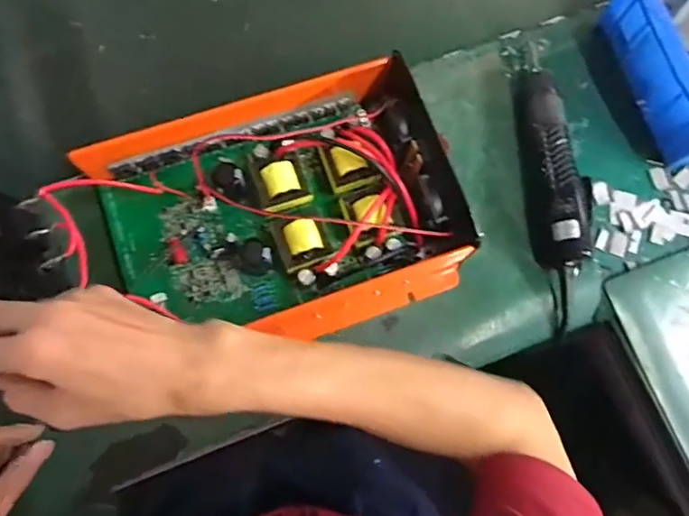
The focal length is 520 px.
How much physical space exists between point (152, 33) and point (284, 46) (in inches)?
11.62

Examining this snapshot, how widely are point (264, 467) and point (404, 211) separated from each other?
1.326 feet

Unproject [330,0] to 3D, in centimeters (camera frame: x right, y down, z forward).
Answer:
(-3.0, -58.0, 115.9)

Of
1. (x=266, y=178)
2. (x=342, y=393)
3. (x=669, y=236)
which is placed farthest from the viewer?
(x=669, y=236)

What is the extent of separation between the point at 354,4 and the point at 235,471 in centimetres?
101.6

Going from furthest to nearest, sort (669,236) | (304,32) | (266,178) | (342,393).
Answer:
(304,32), (669,236), (266,178), (342,393)

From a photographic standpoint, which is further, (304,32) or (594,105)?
(304,32)

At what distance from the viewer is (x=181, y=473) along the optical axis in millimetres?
634

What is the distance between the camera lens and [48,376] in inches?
10.75

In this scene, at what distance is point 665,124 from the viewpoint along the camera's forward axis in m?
0.511

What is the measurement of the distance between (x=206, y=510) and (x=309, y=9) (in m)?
1.013

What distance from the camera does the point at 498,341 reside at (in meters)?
0.479

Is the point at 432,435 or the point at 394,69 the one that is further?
the point at 394,69

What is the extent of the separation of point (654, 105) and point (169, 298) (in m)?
0.503

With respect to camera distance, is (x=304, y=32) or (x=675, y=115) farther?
(x=304, y=32)

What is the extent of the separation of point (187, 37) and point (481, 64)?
727mm

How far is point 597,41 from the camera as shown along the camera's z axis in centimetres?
57.1

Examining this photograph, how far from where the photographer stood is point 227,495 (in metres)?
0.647

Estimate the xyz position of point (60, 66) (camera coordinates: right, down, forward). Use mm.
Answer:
(-313, -212, 570)

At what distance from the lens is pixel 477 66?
0.537 m

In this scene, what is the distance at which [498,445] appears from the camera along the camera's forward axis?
332 mm

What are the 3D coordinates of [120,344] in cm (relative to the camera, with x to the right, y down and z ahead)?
(-12.4, 4.8, 28.5)

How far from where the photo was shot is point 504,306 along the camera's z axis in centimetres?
48.7
